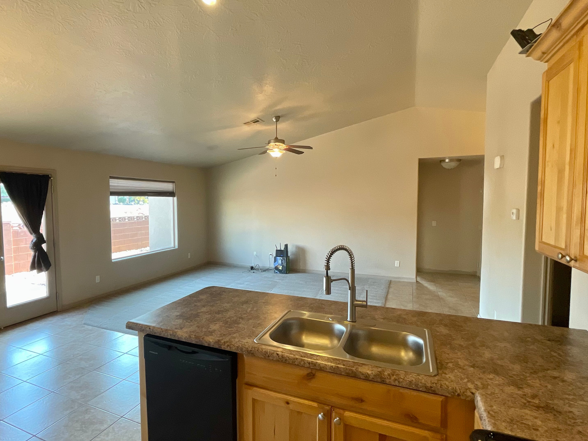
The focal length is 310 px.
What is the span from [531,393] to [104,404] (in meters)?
2.71

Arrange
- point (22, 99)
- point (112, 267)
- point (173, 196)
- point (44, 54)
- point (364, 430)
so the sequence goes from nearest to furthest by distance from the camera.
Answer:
point (364, 430) → point (44, 54) → point (22, 99) → point (112, 267) → point (173, 196)

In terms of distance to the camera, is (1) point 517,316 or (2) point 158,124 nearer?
(1) point 517,316

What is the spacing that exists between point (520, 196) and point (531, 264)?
0.55 metres

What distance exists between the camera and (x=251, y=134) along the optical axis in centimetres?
545

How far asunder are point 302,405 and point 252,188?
6238 millimetres

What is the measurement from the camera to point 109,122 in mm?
3550

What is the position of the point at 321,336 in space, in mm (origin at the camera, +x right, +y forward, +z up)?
(132, 1773, -641)

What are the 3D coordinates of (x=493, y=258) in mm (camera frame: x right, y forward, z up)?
(1998, 3522, -385)

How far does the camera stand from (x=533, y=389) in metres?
1.21

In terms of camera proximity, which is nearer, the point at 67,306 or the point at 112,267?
the point at 67,306

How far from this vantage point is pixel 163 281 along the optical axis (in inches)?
238

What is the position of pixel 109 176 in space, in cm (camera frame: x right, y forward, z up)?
(-316, 497, 74)

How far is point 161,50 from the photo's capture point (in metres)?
2.35

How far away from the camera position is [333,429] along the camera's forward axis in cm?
137

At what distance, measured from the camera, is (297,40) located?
8.78 ft

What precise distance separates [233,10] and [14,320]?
14.6 feet

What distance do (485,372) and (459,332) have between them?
391mm

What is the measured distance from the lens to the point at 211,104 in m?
3.67

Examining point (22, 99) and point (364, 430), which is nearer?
point (364, 430)

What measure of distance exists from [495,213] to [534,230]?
868mm

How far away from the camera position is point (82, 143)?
13.6ft

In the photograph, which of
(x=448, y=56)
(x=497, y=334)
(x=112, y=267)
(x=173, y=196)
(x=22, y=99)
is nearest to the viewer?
(x=497, y=334)
